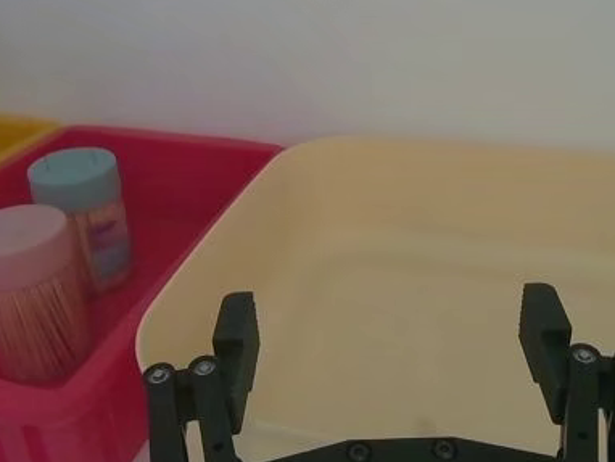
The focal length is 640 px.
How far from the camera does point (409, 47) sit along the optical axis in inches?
15.85

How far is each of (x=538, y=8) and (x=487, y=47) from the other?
0.039 metres

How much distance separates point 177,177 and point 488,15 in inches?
9.57

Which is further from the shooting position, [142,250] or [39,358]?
[142,250]

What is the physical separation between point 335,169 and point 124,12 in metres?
0.188

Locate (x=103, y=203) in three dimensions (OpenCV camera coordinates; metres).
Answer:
(-0.120, -0.017, 0.388)

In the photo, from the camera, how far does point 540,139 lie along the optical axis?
407mm

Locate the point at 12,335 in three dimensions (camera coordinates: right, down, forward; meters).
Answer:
(-0.146, 0.051, 0.334)

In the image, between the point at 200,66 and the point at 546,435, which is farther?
the point at 200,66

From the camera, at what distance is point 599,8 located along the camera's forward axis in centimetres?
35.8

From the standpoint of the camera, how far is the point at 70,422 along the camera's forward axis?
0.815 ft

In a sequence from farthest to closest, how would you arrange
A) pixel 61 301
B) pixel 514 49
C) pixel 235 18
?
pixel 235 18
pixel 514 49
pixel 61 301

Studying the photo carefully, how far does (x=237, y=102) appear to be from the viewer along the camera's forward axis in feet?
1.503

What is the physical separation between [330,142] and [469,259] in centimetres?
12.3

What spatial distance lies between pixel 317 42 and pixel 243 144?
3.41 inches

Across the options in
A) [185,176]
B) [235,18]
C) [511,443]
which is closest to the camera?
[511,443]

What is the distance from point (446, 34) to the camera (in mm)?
392

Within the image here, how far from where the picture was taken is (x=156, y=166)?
0.467 meters

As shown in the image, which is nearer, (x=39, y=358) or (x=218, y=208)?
(x=39, y=358)

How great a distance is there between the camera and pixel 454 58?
1.304 feet

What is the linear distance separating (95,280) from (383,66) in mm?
228

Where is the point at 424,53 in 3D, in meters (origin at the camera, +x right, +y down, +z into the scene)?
(0.076, -0.115, 0.402)

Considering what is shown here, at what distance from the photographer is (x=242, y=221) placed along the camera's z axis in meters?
0.363
